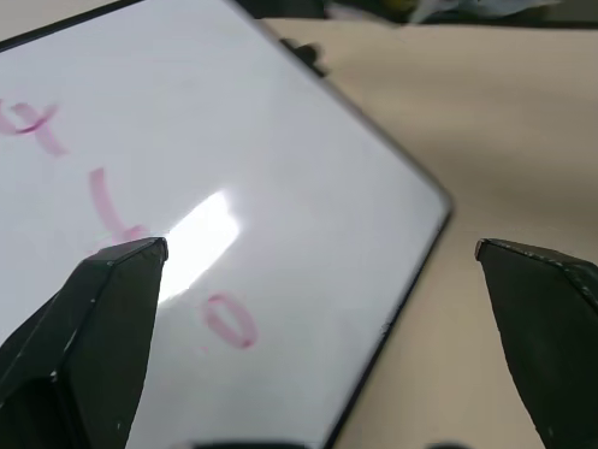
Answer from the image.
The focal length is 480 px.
**Question:** How much distance separates the camera from the point at (344, 141)? Use centimeters.
**Answer:** roughly 27.9 cm

**Question:** How far does the camera sit from the point at (343, 441)? Use centimeters.
**Answer:** roughly 20.2 cm

**Question:** Straight-line distance, the point at (99, 263) to the point at (344, 141)? Use centimeters.
**Answer:** roughly 21.8 cm

**Question:** camera to the point at (120, 169) distance pls
Use centimeters.
**Answer:** roughly 20.9 cm

**Question:** Pick the nearer of the point at (99, 263) and the point at (237, 367).
**Answer:** the point at (99, 263)

